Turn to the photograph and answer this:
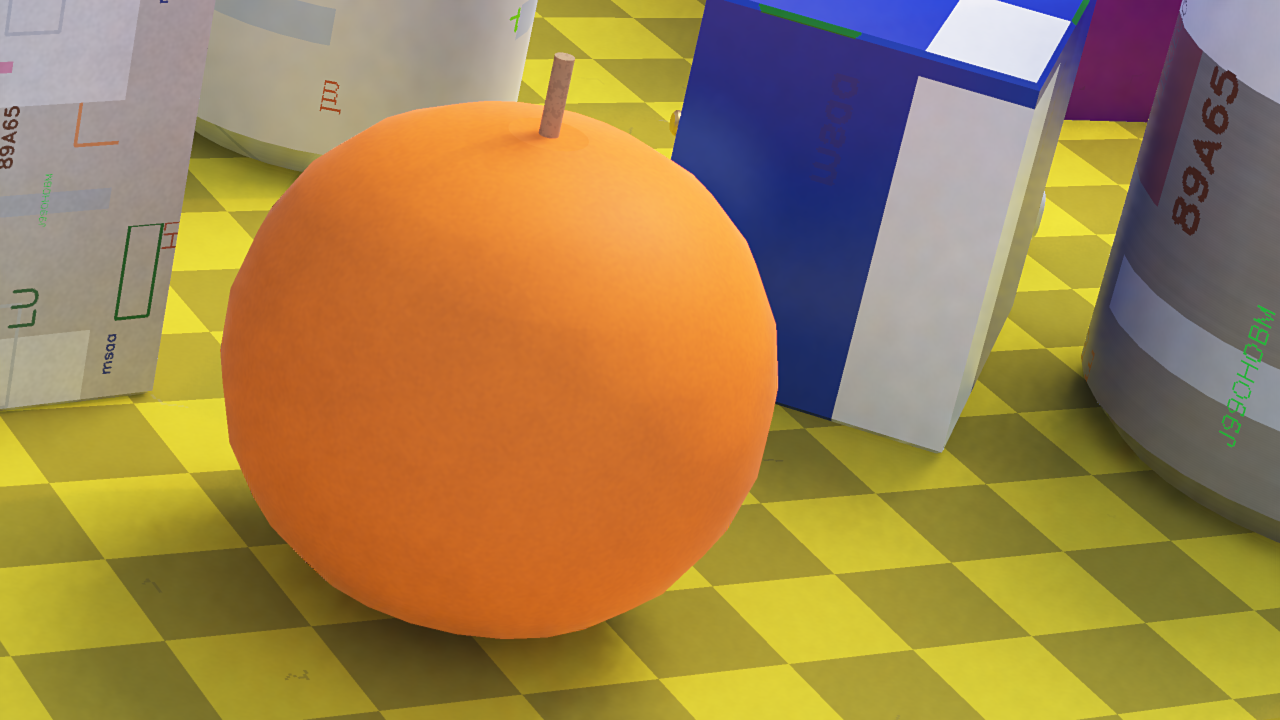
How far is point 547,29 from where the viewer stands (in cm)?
64.2

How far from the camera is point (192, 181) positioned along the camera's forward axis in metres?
0.55

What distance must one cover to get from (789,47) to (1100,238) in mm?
127

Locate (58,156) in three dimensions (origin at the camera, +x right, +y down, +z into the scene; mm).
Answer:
(-75, -26, 449)

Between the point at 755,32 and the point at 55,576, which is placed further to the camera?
the point at 755,32

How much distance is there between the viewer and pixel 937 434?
509mm

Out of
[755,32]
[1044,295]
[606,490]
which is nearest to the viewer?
[606,490]

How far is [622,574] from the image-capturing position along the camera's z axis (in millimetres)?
413

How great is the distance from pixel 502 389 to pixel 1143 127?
11.42 inches

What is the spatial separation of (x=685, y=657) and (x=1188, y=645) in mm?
76

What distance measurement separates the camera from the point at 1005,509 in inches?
19.64

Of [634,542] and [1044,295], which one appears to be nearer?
[634,542]

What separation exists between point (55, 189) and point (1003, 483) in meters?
0.15

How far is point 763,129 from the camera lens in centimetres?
49.9

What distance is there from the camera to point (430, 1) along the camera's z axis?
543 mm

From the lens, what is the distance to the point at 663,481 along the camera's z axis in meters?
0.41

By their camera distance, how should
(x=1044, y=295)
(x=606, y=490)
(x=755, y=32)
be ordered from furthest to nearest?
(x=1044, y=295) → (x=755, y=32) → (x=606, y=490)

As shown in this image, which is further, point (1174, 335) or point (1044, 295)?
point (1044, 295)

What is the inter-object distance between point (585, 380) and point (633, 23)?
0.26 meters

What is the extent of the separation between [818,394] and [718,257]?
0.10m

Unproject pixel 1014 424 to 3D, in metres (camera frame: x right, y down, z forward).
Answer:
(0.057, 0.010, 0.526)

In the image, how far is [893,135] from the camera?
494 mm

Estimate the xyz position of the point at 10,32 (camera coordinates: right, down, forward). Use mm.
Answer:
(-79, -41, 436)
